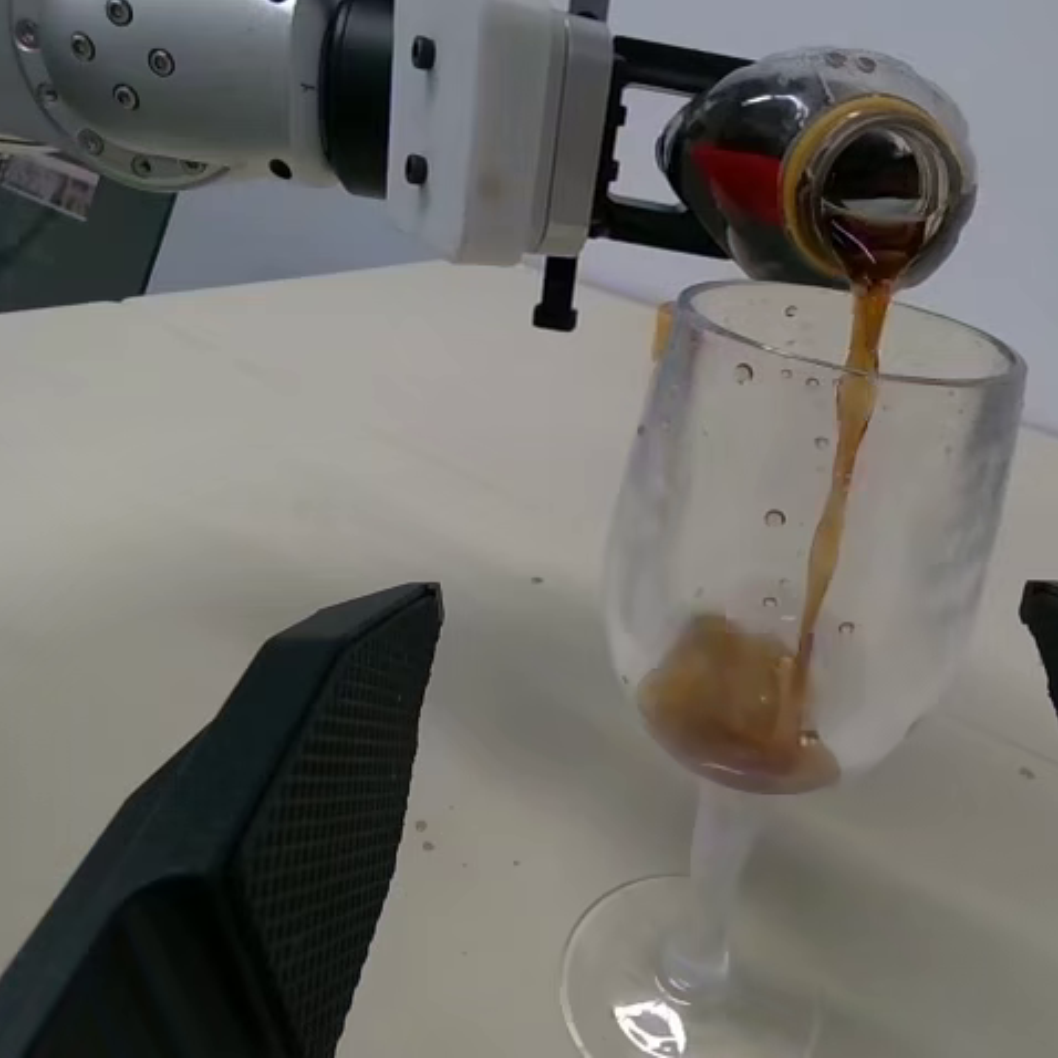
<question>What is the depth value of the bottle near (815,140)? [metres] A rough figure will do.</question>
<answer>0.15</answer>
<question>Does a 0.02 meters opening suffice to grasp the bottle near (815,140) across its width?</question>
<answer>no</answer>
<question>Longest visible extent of the bottle near (815,140)? [metres] A rough figure will do.</question>
<answer>0.06</answer>
